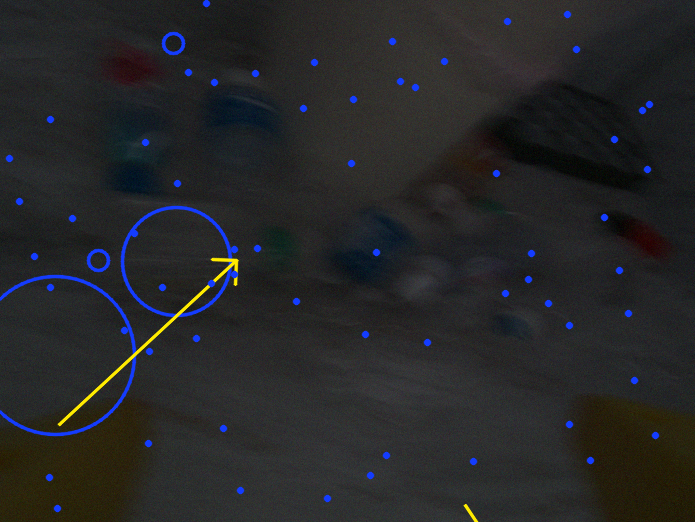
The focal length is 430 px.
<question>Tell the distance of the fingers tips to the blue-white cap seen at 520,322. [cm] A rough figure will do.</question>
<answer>36</answer>
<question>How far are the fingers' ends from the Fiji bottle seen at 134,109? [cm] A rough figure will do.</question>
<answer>32</answer>
